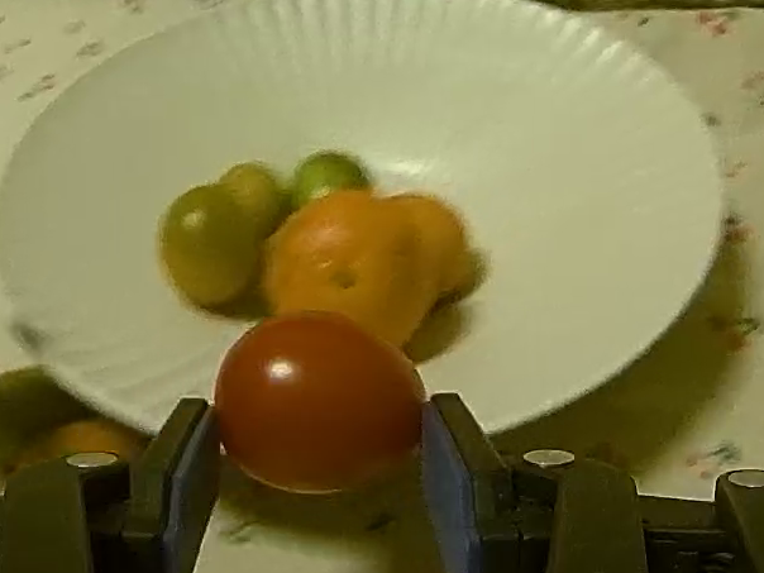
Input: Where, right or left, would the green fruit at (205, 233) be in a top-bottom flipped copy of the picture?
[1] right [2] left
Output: [2]
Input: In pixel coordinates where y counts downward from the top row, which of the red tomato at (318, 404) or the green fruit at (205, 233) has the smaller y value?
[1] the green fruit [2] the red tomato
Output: [1]
